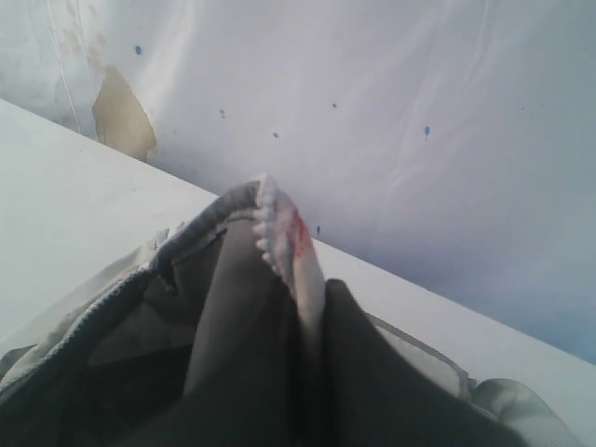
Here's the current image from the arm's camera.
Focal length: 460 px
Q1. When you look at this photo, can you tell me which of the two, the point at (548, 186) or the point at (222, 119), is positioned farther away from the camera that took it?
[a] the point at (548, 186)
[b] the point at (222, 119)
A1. b

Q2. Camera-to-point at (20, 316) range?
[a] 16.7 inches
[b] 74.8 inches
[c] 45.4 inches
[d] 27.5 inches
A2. a

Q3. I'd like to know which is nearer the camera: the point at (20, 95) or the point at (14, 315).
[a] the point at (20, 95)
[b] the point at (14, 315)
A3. b

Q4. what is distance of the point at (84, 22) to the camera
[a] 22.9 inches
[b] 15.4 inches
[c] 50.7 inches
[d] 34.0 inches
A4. a

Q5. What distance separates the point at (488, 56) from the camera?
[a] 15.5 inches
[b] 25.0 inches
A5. a

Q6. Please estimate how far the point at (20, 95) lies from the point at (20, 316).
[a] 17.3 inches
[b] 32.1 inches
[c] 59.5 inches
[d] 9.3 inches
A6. a

